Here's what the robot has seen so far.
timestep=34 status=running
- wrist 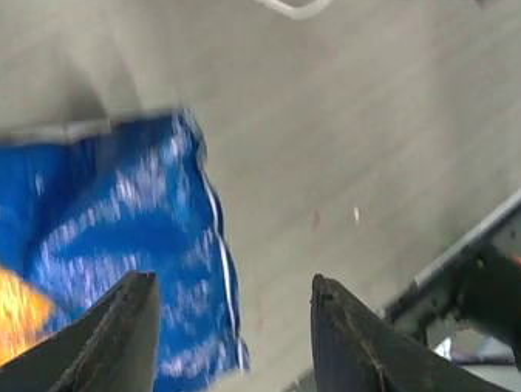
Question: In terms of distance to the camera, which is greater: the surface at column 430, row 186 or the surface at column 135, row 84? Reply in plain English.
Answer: In this photo, of the surface at column 430, row 186 and the surface at column 135, row 84, the more distant one is the surface at column 430, row 186.

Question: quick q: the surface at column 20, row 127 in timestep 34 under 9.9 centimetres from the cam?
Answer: no

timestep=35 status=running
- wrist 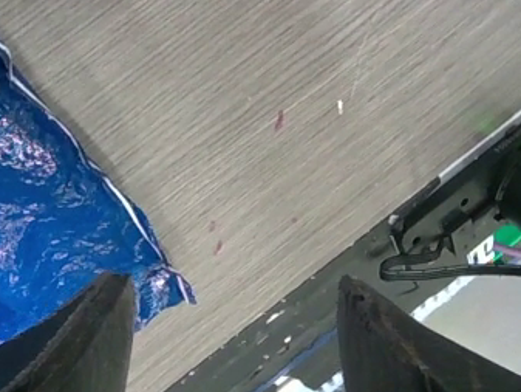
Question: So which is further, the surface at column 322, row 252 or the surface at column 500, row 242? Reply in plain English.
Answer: Comparing the surface at column 500, row 242 and the surface at column 322, row 252, the more distant object is the surface at column 500, row 242.

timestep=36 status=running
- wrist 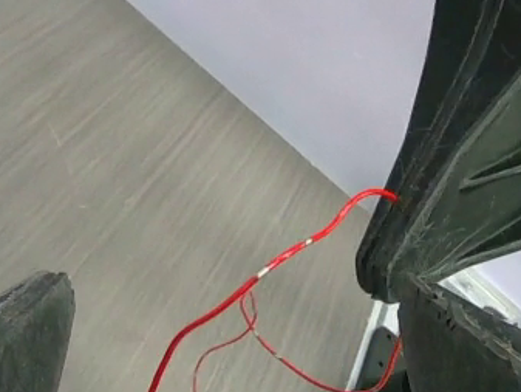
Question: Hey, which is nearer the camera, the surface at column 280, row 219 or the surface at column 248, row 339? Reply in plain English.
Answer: Of the surface at column 280, row 219 and the surface at column 248, row 339, the lower depth value goes to the surface at column 248, row 339.

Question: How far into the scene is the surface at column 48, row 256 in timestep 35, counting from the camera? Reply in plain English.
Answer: Seen from the camera, the surface at column 48, row 256 in timestep 35 lies at a depth of 22.8 centimetres.

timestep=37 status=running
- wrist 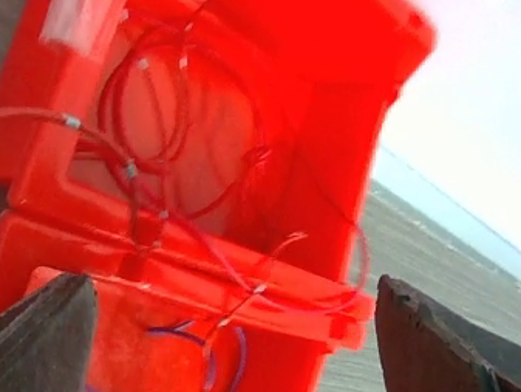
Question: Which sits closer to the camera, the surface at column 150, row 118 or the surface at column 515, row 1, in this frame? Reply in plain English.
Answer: Between the surface at column 515, row 1 and the surface at column 150, row 118, the nearer to the camera turns out to be the surface at column 515, row 1.

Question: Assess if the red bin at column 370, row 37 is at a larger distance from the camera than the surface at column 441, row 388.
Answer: yes

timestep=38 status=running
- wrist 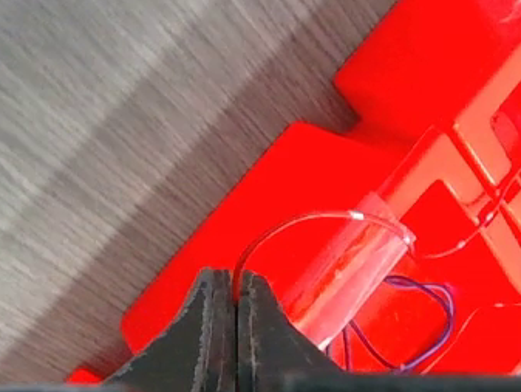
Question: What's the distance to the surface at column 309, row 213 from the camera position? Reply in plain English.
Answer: The surface at column 309, row 213 sits 18.0 centimetres from the camera.

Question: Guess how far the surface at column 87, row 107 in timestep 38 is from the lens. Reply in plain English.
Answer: Measured from the camera, the surface at column 87, row 107 in timestep 38 is 19.4 centimetres away.

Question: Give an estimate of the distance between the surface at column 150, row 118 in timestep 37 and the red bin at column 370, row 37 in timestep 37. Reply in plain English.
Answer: The segment joining the surface at column 150, row 118 in timestep 37 and the red bin at column 370, row 37 in timestep 37 has a length of 9.5 centimetres.

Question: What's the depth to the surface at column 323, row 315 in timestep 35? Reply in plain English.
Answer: Looking through the camera, the surface at column 323, row 315 in timestep 35 is about 39.3 centimetres away.

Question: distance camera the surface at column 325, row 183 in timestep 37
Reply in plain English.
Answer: Along the camera's viewing axis, the surface at column 325, row 183 in timestep 37 is 28.5 centimetres out.

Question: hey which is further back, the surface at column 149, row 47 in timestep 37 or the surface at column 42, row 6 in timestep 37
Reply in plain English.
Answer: Out of the surface at column 149, row 47 in timestep 37 and the surface at column 42, row 6 in timestep 37, the one further from the camera is the surface at column 149, row 47 in timestep 37.

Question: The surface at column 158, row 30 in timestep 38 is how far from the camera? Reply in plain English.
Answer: From the look of it, the surface at column 158, row 30 in timestep 38 is 19.7 centimetres from the camera.

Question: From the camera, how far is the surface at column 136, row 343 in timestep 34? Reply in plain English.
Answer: Relative to the camera, the surface at column 136, row 343 in timestep 34 sits at a depth of 11.7 centimetres.

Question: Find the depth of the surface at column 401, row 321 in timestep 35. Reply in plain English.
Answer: The distance from the camera to the surface at column 401, row 321 in timestep 35 comes out to 10.7 centimetres.

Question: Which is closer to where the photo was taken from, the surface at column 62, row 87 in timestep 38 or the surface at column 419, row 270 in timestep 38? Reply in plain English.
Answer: In the comparison between the surface at column 62, row 87 in timestep 38 and the surface at column 419, row 270 in timestep 38, the closer to the camera is the surface at column 62, row 87 in timestep 38.

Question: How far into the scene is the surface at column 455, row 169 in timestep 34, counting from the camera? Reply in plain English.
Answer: The scene depth at the surface at column 455, row 169 in timestep 34 is 44.4 centimetres.

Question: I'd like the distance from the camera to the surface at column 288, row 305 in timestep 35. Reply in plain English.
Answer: Looking through the camera, the surface at column 288, row 305 in timestep 35 is about 36.8 centimetres away.

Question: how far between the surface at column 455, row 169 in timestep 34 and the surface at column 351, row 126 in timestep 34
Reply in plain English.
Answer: Straight-line distance, the surface at column 455, row 169 in timestep 34 to the surface at column 351, row 126 in timestep 34: 12.3 centimetres.

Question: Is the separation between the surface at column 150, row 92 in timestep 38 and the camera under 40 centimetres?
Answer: yes

